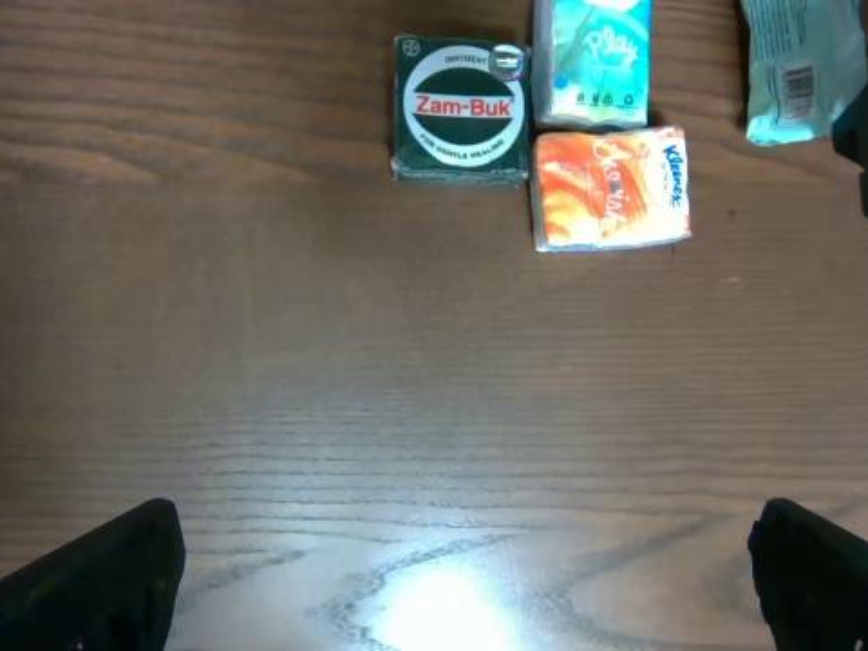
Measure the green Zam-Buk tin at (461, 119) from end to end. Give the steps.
Physical size ≈ 6.5 cm
Edges: (460, 183), (463, 40)
Apparent size = √((463 - 460)² + (183 - 40)²) = 143 px
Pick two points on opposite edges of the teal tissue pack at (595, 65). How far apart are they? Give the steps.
Physical size ≈ 5.3 cm
Edges: (534, 65), (650, 65)
Apparent size = 650 - 534 = 116 px
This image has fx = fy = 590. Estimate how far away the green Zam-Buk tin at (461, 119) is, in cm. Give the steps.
Depth = focal length · physical size / apparent size = 590 · 6.5 / 143 = 26.8 cm
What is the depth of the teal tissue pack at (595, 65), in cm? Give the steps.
Depth = focal length · physical size / apparent size = 590 · 5.3 / 116 = 27.0 cm
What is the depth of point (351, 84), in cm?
28.6
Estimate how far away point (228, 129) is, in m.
0.280
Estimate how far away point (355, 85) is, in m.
0.287
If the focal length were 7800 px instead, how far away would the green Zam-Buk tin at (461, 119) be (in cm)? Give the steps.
Depth = focal length · physical size / apparent size = 7800 · 6.5 / 143 = 354.5 cm
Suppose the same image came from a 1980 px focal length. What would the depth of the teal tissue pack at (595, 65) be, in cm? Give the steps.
Depth = focal length · physical size / apparent size = 1980 · 5.3 / 116 = 90.5 cm
